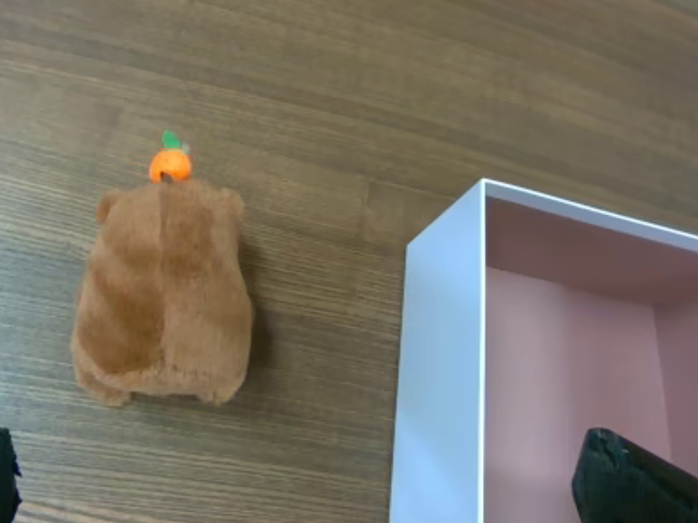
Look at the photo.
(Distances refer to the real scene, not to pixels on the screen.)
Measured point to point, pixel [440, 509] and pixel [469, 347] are 7.2 centimeters apart.
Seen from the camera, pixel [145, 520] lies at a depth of 27.5 centimeters.
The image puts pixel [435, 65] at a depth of 44.5 centimeters.
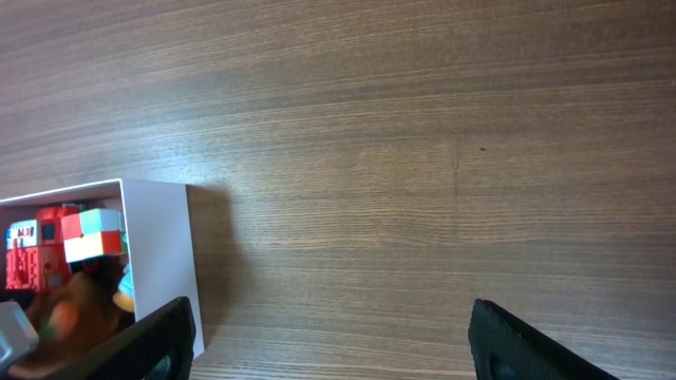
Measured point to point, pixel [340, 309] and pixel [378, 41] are 27.9 centimeters apart.
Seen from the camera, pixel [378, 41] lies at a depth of 35.5 centimeters.
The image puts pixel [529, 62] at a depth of 32.2 centimeters.
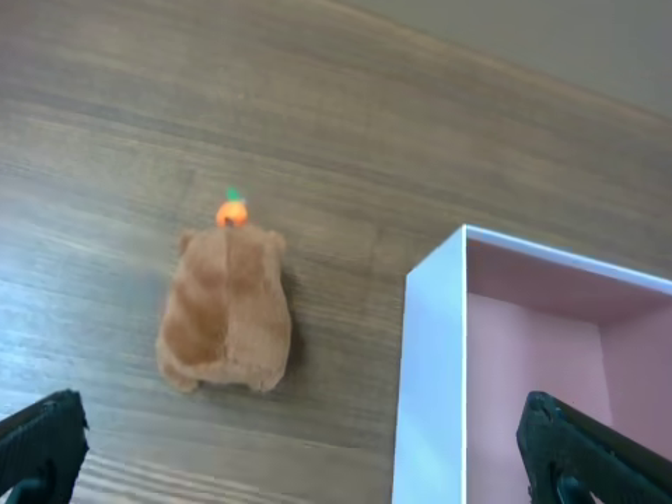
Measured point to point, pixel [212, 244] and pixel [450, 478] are 18.5 centimeters apart.
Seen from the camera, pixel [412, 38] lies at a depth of 53.1 centimeters.
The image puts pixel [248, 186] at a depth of 38.4 centimeters.
